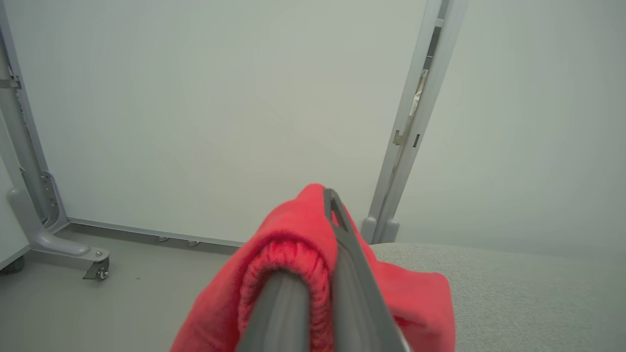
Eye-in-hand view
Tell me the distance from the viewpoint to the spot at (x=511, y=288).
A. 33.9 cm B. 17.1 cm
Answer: A.
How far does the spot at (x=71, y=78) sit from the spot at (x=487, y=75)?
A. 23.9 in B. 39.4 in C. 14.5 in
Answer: B.
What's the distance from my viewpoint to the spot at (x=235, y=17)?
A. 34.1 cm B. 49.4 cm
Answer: B.
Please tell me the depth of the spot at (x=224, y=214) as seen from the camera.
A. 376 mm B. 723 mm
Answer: B.
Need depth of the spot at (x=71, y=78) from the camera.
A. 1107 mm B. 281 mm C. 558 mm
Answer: C.
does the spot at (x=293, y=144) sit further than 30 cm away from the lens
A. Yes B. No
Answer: A.
